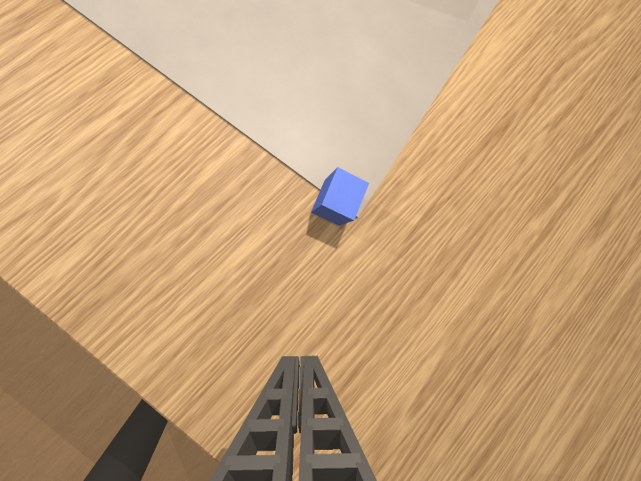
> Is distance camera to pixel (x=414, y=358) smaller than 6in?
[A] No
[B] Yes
A
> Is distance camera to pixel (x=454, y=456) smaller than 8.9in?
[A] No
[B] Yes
A
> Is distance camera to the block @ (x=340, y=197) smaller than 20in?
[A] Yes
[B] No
A
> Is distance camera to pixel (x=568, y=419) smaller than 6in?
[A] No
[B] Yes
A
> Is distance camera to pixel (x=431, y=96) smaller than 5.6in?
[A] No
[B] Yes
A
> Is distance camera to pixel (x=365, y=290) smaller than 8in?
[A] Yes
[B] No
B
